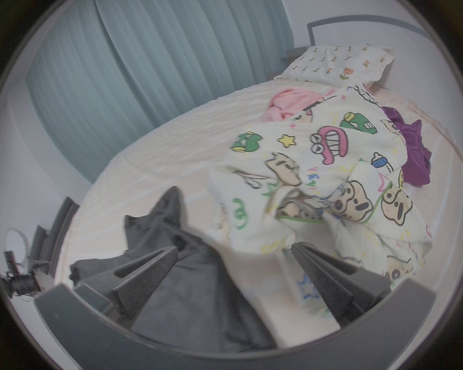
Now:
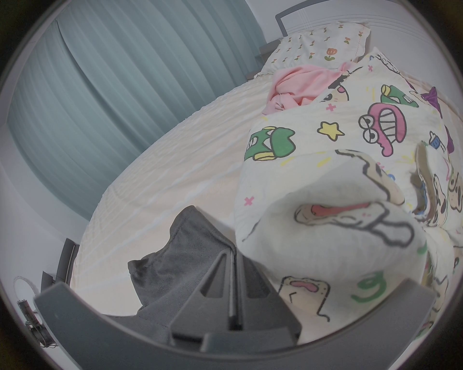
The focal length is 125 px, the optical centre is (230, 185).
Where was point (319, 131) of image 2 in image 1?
[278, 140]
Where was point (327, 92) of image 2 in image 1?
[299, 113]
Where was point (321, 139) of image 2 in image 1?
[277, 145]
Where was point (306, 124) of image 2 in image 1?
[272, 134]
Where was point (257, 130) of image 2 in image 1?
[242, 133]
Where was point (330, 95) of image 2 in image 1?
[300, 115]
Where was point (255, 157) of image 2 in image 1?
[234, 149]
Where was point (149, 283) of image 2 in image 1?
[149, 223]
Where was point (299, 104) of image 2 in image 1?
[282, 117]
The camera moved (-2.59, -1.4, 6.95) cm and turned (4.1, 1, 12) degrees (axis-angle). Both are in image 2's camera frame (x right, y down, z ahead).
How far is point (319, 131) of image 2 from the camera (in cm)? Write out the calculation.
Same point in image 1: (278, 140)
Lens distortion: too large to triangulate
Depth ~ 8.4 cm
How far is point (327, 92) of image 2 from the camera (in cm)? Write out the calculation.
Same point in image 1: (299, 113)
Lens distortion: too large to triangulate
Depth ~ 9.1 cm
